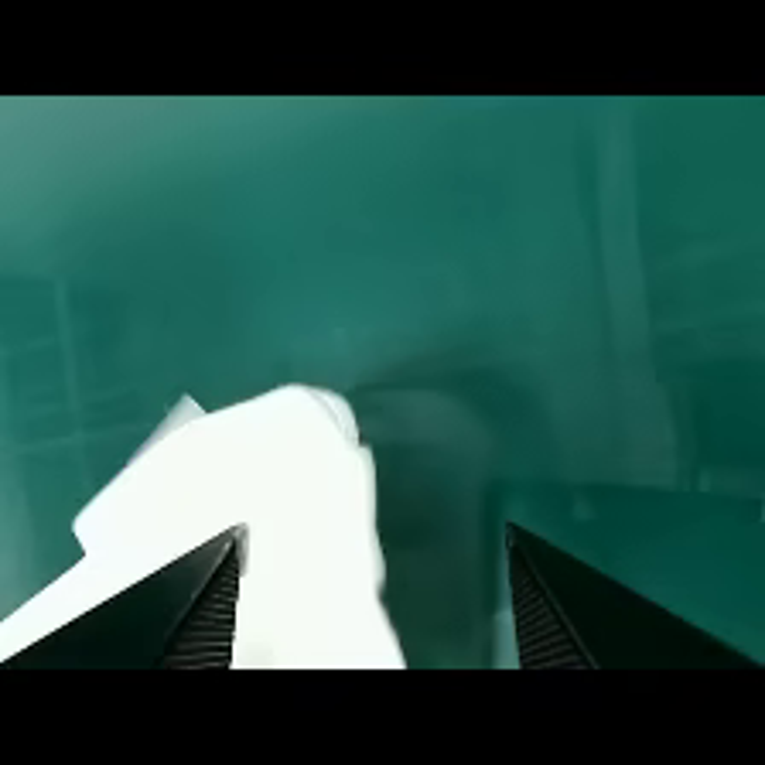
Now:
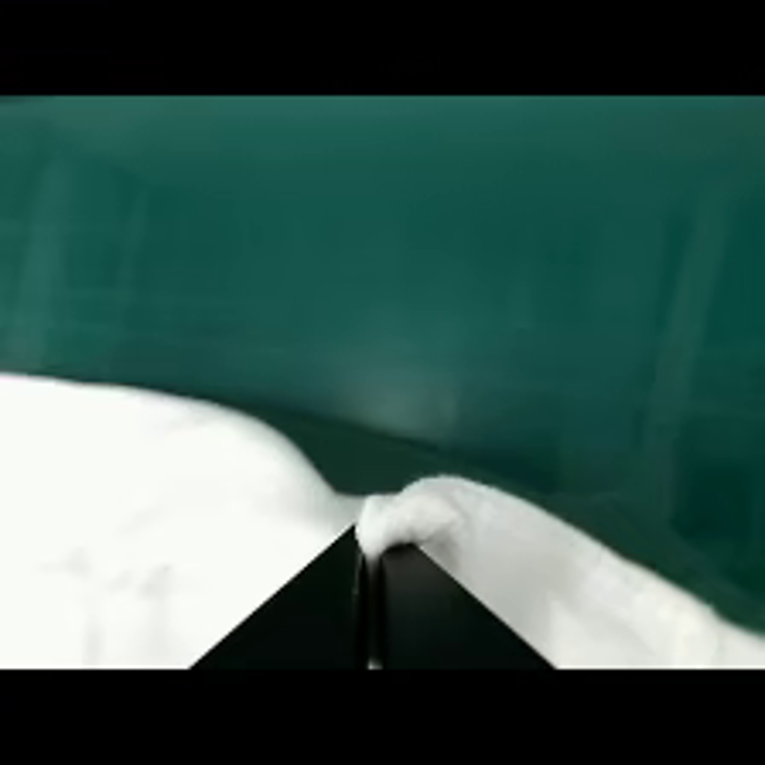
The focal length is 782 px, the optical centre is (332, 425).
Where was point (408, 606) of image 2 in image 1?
on the gripper
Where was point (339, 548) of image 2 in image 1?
on the gripper
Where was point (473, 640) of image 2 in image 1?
on the gripper
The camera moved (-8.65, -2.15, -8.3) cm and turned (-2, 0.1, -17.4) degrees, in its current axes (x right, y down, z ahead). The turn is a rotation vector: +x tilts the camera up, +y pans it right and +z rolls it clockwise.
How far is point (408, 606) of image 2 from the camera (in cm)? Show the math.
Match in image 1: it moves with the camera, so can't triangulate
Estimated depth ≈ 12.4 cm
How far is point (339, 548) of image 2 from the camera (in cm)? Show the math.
Match in image 1: it moves with the camera, so can't triangulate
Estimated depth ≈ 15.1 cm
